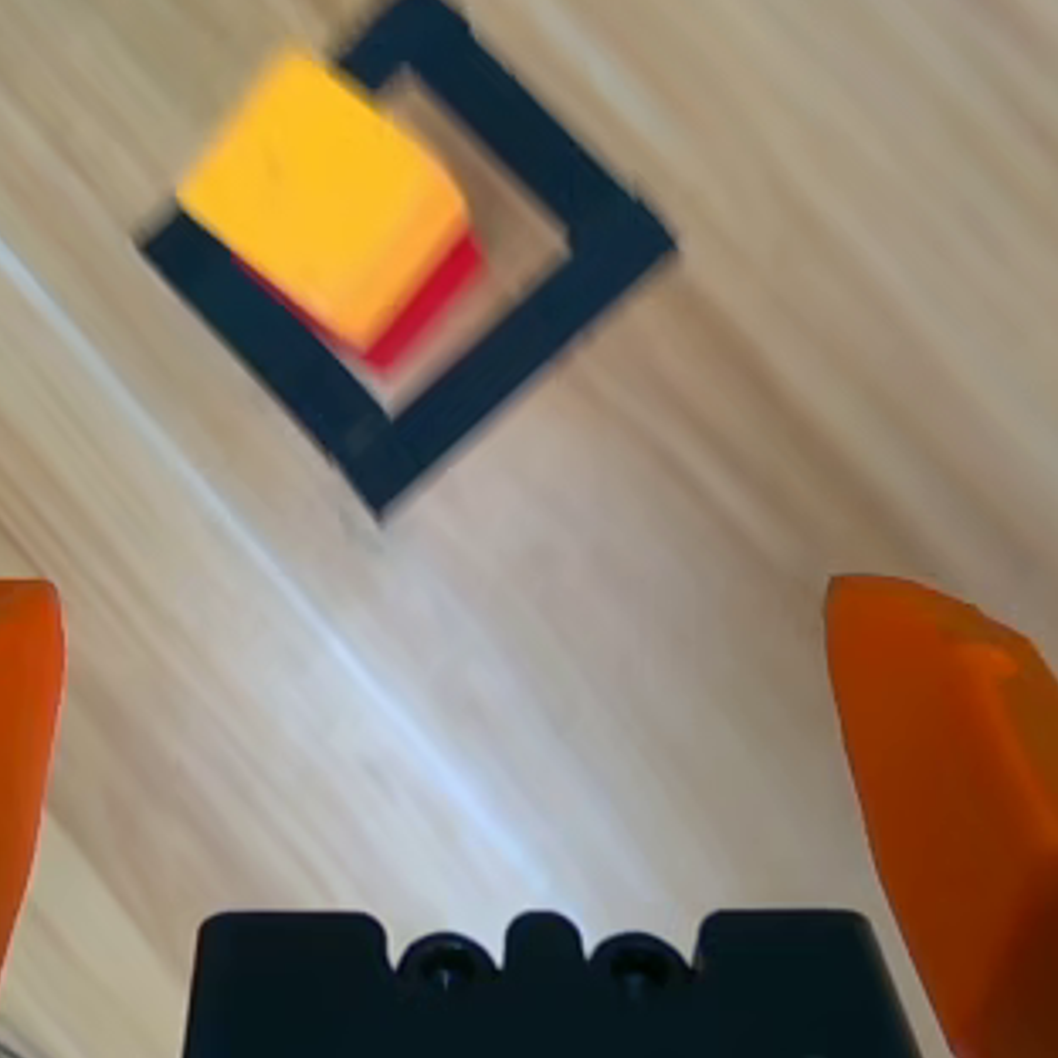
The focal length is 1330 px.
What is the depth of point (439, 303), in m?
0.322
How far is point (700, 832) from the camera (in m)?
0.322
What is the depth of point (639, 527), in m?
0.327
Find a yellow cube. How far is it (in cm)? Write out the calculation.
Location: (330, 201)
Endpoints: (230, 116), (426, 279)
Span in pixels = sqrt((426 - 230)**2 + (279 - 116)**2) = 255 px
True span ~ 5.4 cm
Depth = focal length * true span / span in pixels = 1330 * 5.4 / 255 = 28.2 cm
